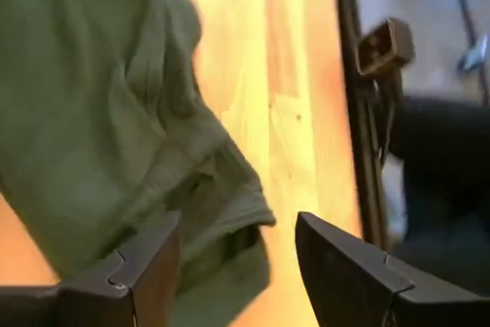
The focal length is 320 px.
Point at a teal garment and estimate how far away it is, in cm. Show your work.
Location: (95, 138)
Edges: (1, 191), (202, 100)
Apparent span = sqrt((202 - 1)^2 + (191 - 100)^2) = 221 px
Actual span ≈ 16.3 cm
Depth = focal length * actual span / apparent span = 320 * 16.3 / 221 = 23.6 cm
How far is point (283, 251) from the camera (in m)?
0.268
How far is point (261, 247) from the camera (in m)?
0.254
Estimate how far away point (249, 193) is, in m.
0.249
